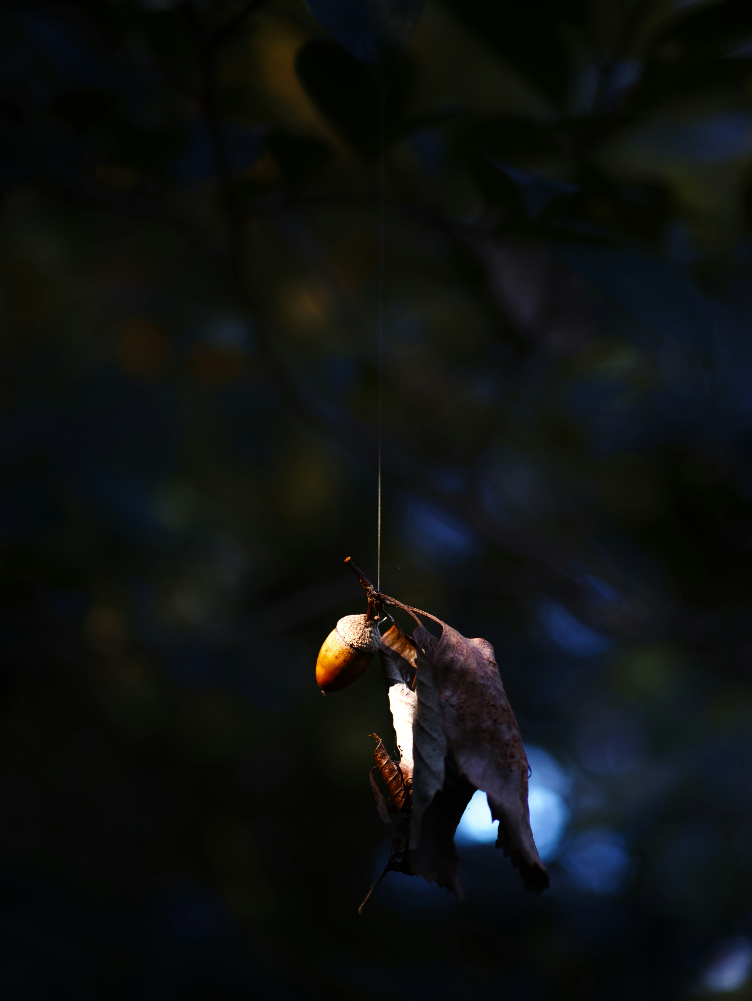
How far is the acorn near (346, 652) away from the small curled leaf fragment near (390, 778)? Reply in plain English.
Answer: Close to 3.7 cm.
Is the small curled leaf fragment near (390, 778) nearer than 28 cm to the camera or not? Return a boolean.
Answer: True
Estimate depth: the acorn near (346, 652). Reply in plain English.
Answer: I'd estimate 20.5 cm.
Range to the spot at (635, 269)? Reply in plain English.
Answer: Approximately 22.7 cm.
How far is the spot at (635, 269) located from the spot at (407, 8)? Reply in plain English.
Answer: I'd say 10.2 cm.
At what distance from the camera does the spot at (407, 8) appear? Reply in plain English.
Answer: I'd say 20.4 cm.
